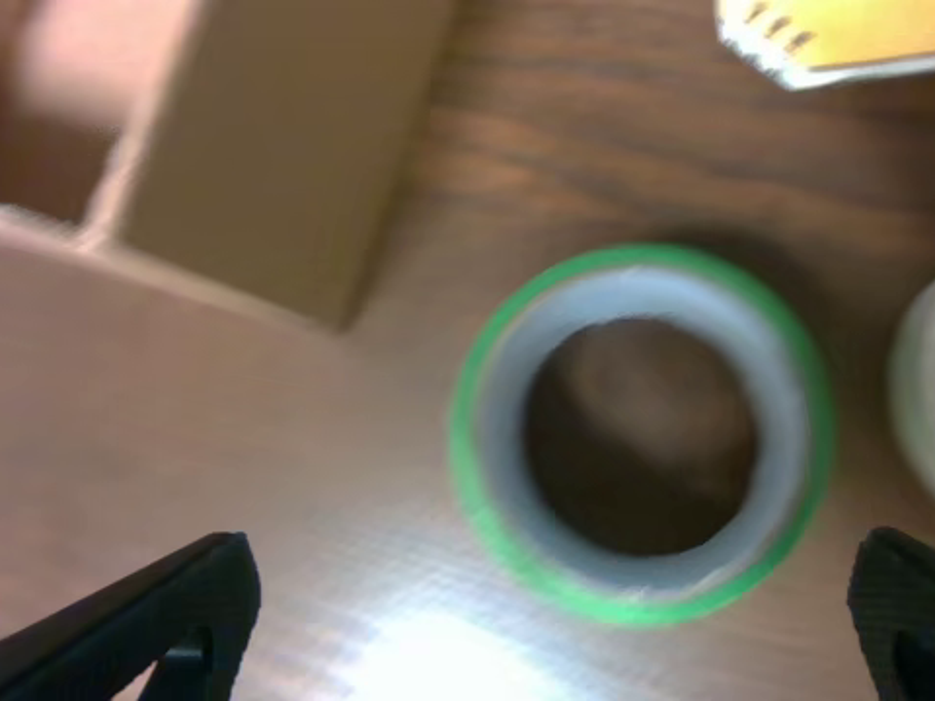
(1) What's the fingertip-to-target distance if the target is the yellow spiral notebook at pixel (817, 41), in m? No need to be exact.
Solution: ~0.18 m
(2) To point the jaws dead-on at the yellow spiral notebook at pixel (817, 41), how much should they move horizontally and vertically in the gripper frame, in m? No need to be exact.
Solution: 0.08 m right, then 0.08 m up
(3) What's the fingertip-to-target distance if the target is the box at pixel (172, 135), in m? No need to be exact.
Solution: ~0.12 m
